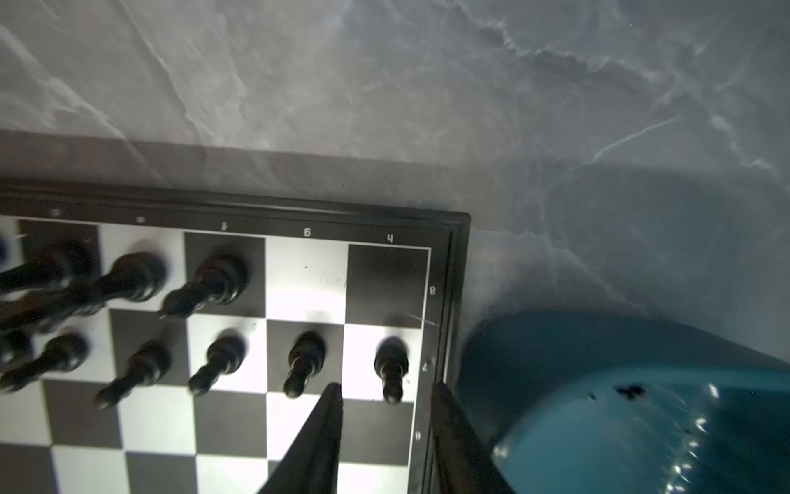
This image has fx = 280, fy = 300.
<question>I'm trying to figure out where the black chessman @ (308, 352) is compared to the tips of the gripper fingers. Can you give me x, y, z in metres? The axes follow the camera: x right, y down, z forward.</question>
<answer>(-0.033, -0.004, 0.028)</answer>
